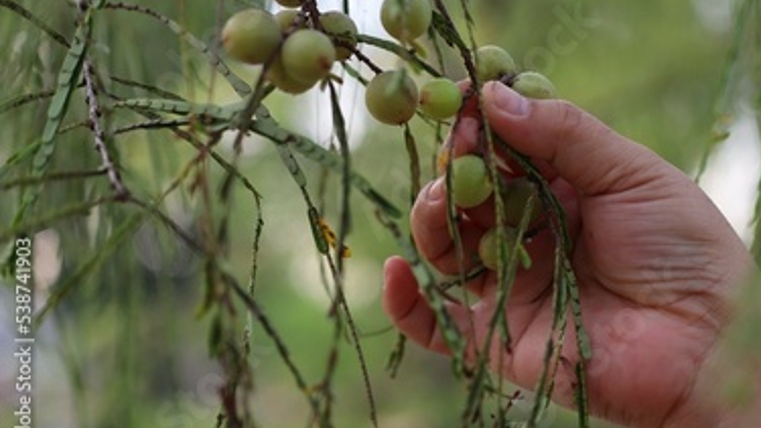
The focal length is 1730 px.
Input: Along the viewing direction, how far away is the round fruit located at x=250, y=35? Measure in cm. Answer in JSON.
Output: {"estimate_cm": 55.3}
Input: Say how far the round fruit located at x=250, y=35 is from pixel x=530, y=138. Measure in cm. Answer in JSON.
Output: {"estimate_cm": 15.9}
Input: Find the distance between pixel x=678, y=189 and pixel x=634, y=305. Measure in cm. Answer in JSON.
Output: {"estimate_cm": 5.8}
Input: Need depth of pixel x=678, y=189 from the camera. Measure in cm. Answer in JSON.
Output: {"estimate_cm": 72.6}
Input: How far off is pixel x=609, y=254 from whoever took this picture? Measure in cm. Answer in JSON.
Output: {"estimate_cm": 73.4}
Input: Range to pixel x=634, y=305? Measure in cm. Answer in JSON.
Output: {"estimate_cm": 74.7}
